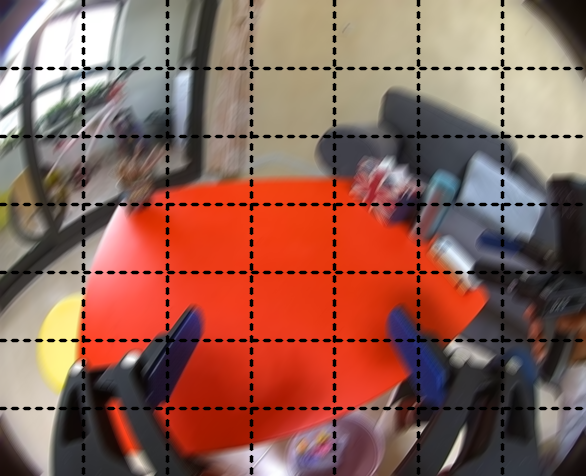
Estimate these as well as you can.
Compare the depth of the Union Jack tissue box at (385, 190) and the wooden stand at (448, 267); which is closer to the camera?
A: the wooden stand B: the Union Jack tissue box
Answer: A
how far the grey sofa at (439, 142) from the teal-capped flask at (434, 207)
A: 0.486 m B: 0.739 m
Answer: B
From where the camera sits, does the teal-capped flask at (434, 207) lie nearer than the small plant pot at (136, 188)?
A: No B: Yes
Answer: A
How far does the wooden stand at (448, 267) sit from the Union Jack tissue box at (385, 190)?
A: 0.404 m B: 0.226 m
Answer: B
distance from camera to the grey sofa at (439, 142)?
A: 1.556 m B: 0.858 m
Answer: B
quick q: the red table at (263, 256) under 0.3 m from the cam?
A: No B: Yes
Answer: A
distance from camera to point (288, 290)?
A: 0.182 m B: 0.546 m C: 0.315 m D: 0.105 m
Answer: C
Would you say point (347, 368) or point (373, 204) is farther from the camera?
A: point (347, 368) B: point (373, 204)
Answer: B
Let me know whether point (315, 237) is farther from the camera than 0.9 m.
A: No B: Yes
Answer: A
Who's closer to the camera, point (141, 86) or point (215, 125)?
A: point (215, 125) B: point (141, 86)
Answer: A
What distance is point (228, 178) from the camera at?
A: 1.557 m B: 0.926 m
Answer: A
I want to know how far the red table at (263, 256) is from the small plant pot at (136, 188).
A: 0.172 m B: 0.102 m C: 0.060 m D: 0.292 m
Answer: D
